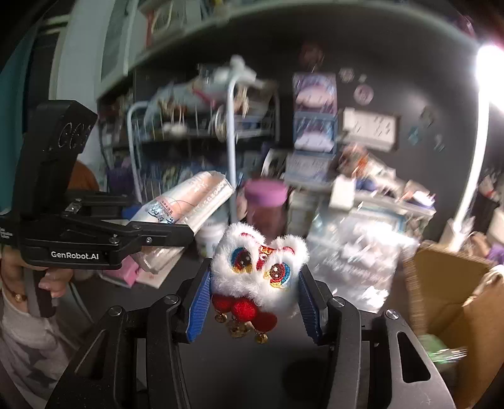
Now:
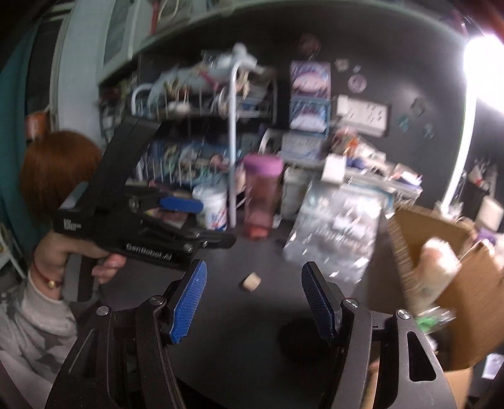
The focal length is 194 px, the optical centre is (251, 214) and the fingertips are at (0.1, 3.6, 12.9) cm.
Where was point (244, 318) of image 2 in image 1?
[248, 358]
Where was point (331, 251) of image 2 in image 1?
[340, 281]
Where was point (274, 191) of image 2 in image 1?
[278, 220]
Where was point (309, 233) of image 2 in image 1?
[317, 263]
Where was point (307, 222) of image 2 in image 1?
[314, 251]
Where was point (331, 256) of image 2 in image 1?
[339, 287]
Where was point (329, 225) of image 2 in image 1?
[337, 254]
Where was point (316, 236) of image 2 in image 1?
[324, 266]
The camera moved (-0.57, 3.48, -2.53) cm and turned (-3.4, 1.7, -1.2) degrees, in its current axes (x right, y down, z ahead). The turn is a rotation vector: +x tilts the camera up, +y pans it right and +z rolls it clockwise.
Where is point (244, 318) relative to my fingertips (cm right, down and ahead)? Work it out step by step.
Same point in image 1: (248, 358)
Lens distortion: too large to triangulate
Depth ≈ 24.5 cm
Right of the camera ≈ -0.9 cm
Down from the camera ≈ 14.6 cm
Offset = (right, down, depth) − fingertips = (-0.9, 14.6, 24.5) − (0.1, 3.6, 12.9) = (-1.0, 11.0, 11.6) cm
Between the fingers? no
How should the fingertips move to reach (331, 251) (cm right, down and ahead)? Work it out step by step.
Same point in image 1: (340, 281)
Lens distortion: too large to triangulate
Depth ≈ 33.8 cm
Right of the camera ≈ 15.1 cm
Down from the camera ≈ 6.8 cm
Offset = (right, down, depth) − fingertips = (15.1, 6.8, 33.8) − (0.1, 3.6, 12.9) = (15.0, 3.2, 20.9) cm
Between the fingers? no
